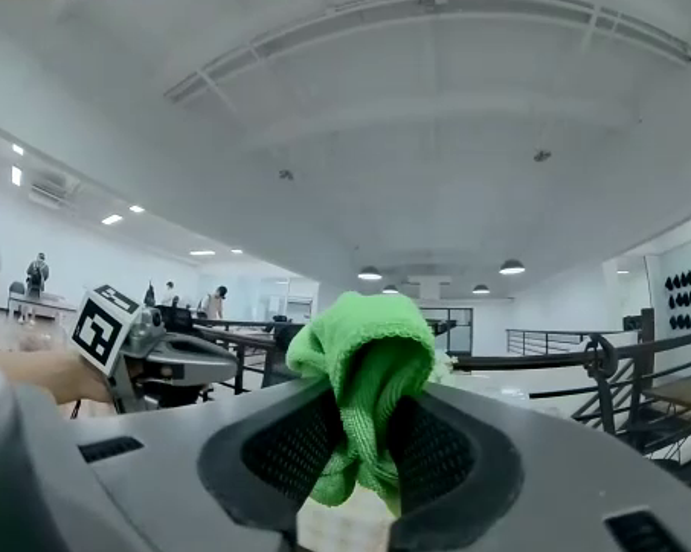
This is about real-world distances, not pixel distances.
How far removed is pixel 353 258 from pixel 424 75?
4261mm

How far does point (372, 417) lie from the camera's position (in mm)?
92

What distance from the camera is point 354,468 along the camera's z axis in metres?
0.097

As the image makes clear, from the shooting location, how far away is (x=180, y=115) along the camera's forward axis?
6.993ft

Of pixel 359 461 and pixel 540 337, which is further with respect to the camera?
pixel 540 337

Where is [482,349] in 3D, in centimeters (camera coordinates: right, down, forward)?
(416.3, 231.1, 620.5)

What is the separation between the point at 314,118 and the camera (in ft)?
8.047

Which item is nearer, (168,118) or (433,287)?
(168,118)

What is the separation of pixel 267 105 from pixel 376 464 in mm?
3137

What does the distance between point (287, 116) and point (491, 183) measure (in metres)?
3.227

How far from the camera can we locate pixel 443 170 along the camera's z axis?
310.2 cm

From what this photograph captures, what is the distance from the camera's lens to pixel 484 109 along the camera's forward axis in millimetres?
2054

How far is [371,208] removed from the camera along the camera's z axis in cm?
403.5

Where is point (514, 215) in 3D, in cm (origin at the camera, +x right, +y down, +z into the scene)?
(329.9, -116.9, 375.0)

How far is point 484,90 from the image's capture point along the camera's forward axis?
184.1cm

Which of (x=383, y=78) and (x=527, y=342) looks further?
(x=527, y=342)

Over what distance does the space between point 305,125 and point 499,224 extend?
13.410ft
